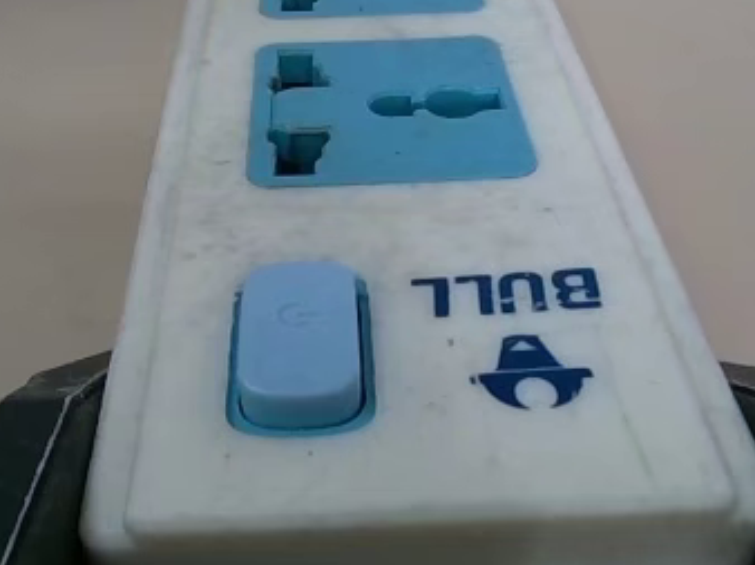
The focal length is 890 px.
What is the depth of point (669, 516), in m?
0.066
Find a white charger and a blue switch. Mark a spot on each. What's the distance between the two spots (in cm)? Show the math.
White charger: at (425, 443), depth ~ 7.0 cm
Blue switch: at (298, 365), depth ~ 7.1 cm
Offset in the image plane ~ 1.2 cm
Depth offset = 7.1 - 7.0 = 0.1 cm
Total distance = sqrt(offset in the image plane**2 + depth offset**2) = sqrt(1.2**2 + 0.1**2) = 1.2 cm
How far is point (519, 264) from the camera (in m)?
0.084
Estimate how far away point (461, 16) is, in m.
0.121
